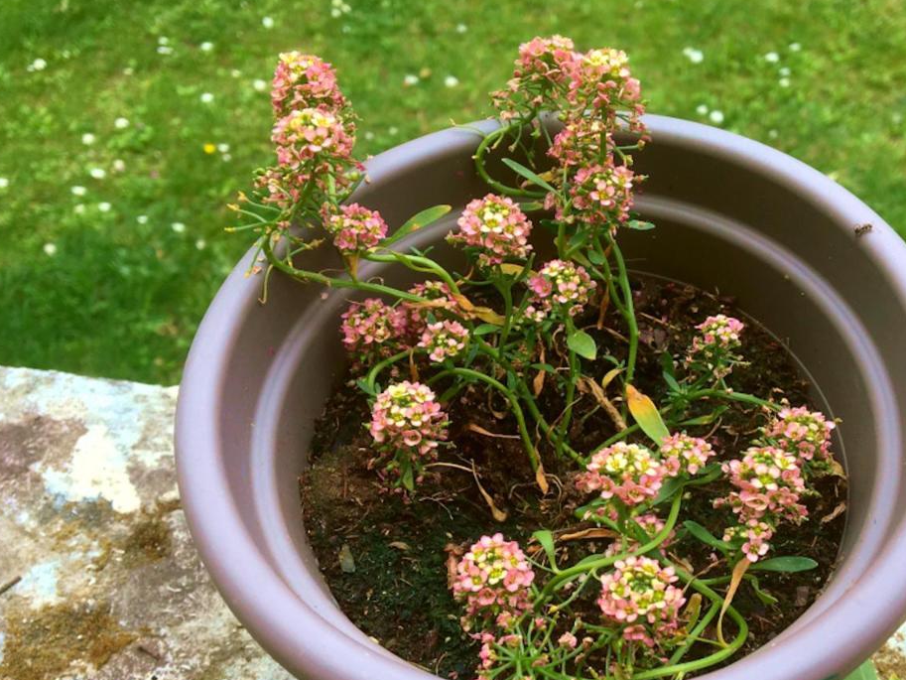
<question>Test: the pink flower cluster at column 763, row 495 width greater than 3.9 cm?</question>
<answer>No</answer>
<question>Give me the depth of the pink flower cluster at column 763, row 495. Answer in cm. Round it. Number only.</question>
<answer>37</answer>
